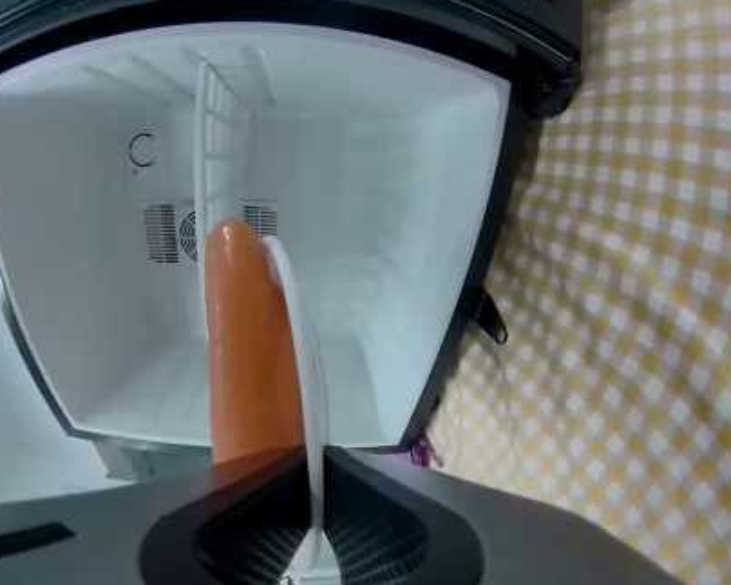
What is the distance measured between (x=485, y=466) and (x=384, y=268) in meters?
0.26

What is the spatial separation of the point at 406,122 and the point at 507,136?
150 mm

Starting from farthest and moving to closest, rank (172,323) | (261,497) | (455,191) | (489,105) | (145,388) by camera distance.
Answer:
1. (172,323)
2. (145,388)
3. (455,191)
4. (489,105)
5. (261,497)

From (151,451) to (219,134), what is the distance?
1.091 ft

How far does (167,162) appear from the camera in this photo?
0.942ft

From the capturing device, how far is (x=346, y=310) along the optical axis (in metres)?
0.43

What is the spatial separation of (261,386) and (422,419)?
245mm

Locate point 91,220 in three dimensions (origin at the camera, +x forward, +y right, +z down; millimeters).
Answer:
(223, -312, -94)

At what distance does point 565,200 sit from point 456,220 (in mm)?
85

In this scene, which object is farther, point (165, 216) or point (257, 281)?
point (165, 216)

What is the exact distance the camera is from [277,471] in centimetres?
7.8

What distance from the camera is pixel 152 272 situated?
13.13 inches

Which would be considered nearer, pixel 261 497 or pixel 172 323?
pixel 261 497

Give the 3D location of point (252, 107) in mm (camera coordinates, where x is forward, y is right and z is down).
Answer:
(272, -123, -218)

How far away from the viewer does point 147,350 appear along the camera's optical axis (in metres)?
0.33

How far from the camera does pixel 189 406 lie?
0.27 m

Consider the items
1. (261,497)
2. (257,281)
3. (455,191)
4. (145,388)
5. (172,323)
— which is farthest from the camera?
(172,323)

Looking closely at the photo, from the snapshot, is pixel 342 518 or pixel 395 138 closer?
pixel 342 518

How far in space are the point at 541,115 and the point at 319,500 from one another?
28.0 centimetres

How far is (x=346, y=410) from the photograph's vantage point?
0.33 metres

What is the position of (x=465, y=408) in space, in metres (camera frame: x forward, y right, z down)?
(0.256, 0.103, 0.113)

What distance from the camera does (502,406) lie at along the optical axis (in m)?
0.21

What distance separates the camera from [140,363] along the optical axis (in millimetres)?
300
